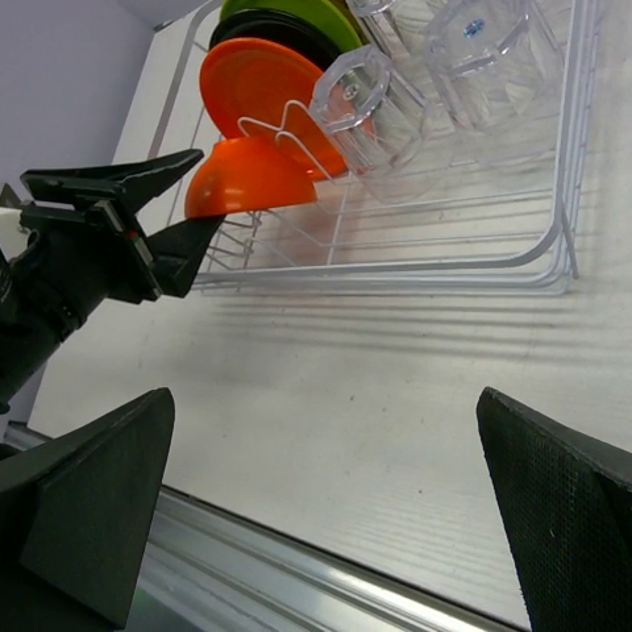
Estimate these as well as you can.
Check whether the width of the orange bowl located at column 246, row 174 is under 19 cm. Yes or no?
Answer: yes
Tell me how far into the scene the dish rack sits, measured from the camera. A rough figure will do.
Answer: 37 cm, roughly.
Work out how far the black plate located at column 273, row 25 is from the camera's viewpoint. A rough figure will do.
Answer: I'd estimate 39 cm.
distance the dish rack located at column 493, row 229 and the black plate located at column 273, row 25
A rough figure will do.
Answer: Looks like 23 cm.
